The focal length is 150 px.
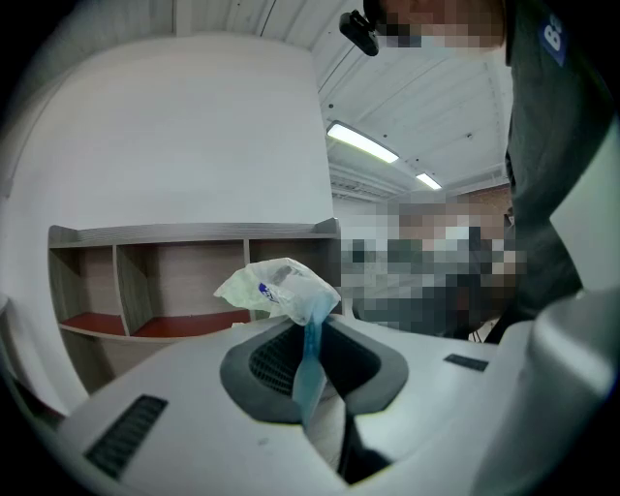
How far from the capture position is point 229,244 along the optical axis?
1.300 ft

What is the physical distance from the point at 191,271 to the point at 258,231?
8.98 inches

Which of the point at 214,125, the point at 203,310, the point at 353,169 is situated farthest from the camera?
the point at 353,169

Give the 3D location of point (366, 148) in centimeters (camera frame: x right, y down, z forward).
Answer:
(71.5, -123.9, 159.9)

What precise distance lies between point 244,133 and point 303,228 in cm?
42.4

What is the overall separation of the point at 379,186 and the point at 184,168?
14.020 feet

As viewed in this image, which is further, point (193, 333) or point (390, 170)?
point (390, 170)

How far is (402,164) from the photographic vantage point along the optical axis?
8.769 feet

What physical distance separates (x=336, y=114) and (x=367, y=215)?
125.83 inches

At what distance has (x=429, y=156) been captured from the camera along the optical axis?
88.30 inches

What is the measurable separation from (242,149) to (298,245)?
0.40 meters

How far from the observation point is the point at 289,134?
1.691 feet

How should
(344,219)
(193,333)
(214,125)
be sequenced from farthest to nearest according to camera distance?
1. (344,219)
2. (214,125)
3. (193,333)

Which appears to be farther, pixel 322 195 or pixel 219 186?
pixel 322 195

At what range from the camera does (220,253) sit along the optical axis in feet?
1.26

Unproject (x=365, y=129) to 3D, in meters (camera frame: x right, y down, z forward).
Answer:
(0.822, -1.741, 1.768)

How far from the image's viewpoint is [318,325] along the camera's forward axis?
91 millimetres

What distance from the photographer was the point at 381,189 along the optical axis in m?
3.90

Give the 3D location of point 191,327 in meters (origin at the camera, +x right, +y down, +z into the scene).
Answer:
(-0.293, 0.203, 0.272)

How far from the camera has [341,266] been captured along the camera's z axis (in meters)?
0.41

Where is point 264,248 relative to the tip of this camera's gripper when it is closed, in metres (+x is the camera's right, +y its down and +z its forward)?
(-0.151, -0.044, 0.336)

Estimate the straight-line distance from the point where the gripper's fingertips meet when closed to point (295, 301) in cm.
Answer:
2.8

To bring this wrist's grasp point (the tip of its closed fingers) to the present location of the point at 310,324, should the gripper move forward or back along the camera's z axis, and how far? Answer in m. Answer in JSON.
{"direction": "back", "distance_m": 0.019}

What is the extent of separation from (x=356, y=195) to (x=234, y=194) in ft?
13.51

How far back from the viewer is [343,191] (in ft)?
12.56

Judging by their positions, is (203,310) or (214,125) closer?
(203,310)

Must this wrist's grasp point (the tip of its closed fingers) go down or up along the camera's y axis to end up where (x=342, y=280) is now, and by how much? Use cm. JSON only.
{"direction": "down", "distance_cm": 4.8}
